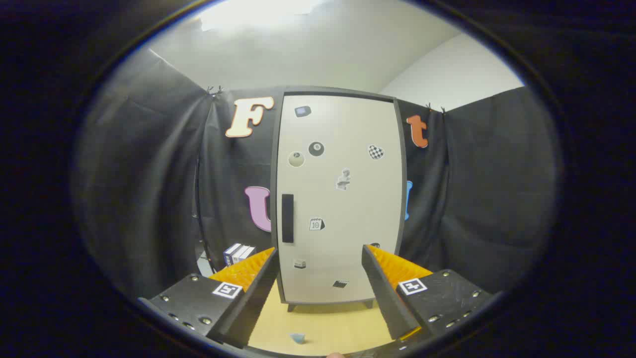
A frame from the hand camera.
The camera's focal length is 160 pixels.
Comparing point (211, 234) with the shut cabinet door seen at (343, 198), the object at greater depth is point (211, 234).
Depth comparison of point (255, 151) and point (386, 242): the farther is point (255, 151).
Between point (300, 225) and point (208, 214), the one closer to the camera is point (300, 225).
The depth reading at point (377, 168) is 37.7 centimetres.
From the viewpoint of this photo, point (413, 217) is 91.2 centimetres away.
